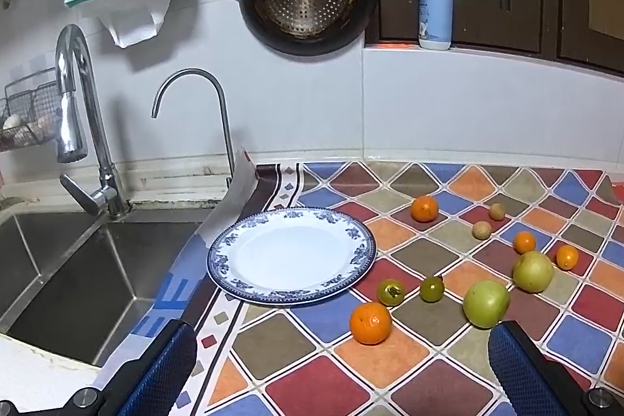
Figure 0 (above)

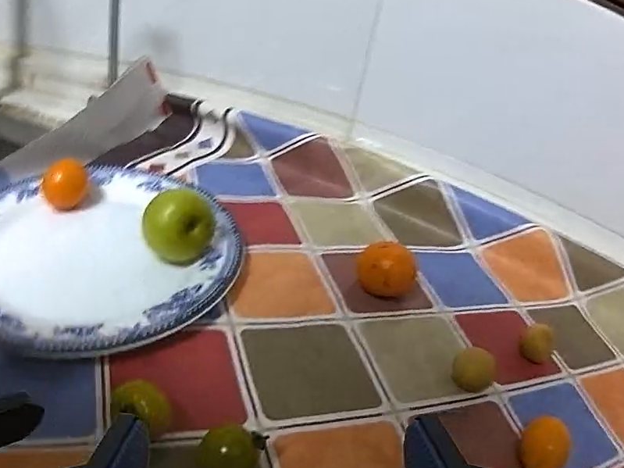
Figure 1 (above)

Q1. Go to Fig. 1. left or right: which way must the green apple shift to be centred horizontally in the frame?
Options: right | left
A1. right

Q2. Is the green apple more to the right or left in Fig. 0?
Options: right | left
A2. right

